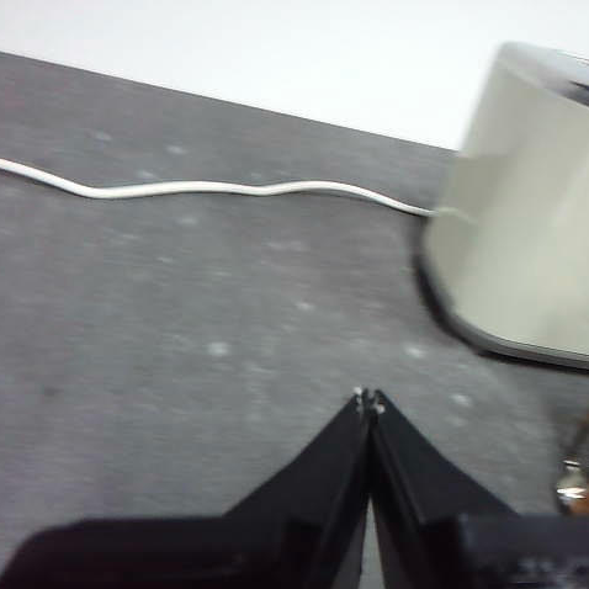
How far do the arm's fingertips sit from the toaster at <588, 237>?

0.235 meters

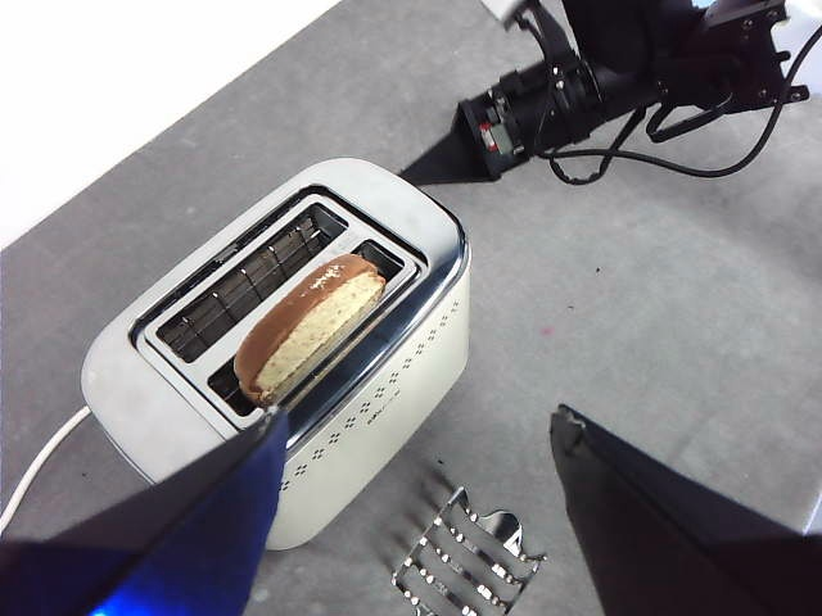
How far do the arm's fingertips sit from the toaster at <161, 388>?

0.270 meters

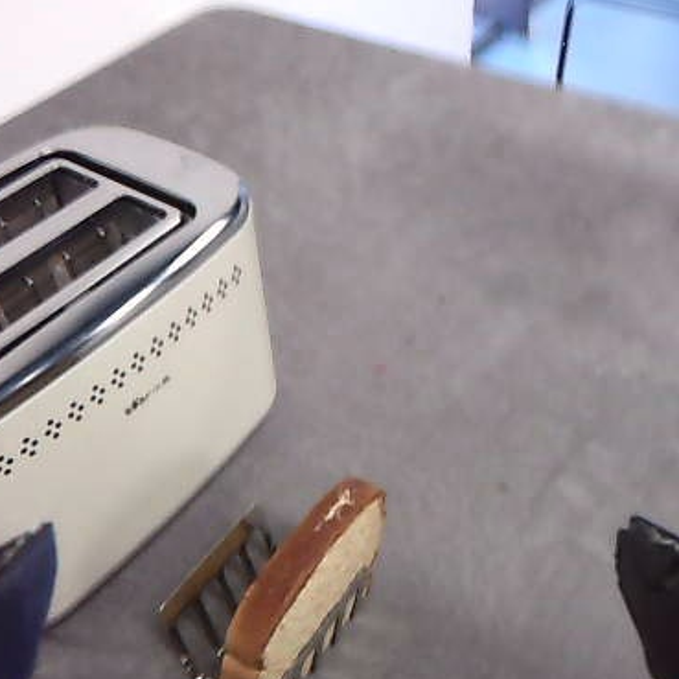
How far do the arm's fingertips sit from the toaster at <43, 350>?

0.280 meters

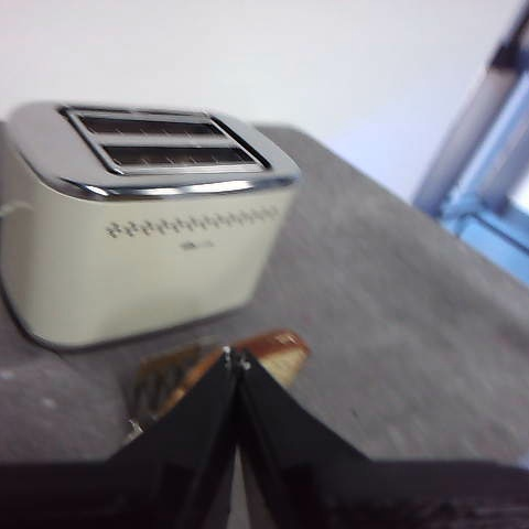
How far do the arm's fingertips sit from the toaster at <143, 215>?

0.259 meters

